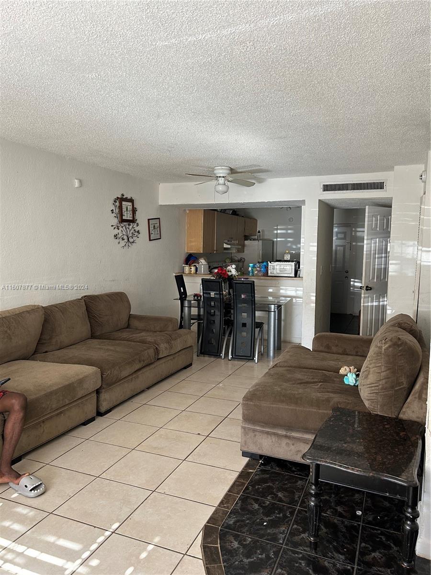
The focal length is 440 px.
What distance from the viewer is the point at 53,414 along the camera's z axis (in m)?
3.22

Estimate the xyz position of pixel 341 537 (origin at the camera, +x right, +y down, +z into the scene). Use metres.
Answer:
(0.64, 1.26, 2.22)

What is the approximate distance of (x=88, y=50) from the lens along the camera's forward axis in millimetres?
2254

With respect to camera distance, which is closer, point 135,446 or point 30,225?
point 135,446

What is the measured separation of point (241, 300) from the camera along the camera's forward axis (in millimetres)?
5621

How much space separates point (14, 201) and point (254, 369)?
322 centimetres

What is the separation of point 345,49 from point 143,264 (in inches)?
180

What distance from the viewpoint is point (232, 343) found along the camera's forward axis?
5.75m

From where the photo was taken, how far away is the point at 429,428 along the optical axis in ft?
6.92

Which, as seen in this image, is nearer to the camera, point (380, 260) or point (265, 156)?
point (265, 156)

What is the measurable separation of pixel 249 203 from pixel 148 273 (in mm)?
1809

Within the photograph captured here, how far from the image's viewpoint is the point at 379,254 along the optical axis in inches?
240

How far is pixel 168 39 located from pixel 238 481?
253cm

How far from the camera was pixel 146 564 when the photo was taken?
2.03 meters

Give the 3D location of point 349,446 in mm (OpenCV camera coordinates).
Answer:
(637, 755, 2076)

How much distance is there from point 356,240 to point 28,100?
800 cm

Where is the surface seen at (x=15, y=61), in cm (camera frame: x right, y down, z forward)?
(-110, -124, 240)

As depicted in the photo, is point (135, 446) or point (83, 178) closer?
point (135, 446)

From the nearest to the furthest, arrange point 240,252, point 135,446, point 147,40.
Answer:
point 147,40, point 135,446, point 240,252

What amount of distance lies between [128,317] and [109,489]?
2.94 meters

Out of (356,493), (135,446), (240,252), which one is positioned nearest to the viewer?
(356,493)

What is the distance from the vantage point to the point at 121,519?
2.36 m

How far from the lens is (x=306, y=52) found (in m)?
2.27
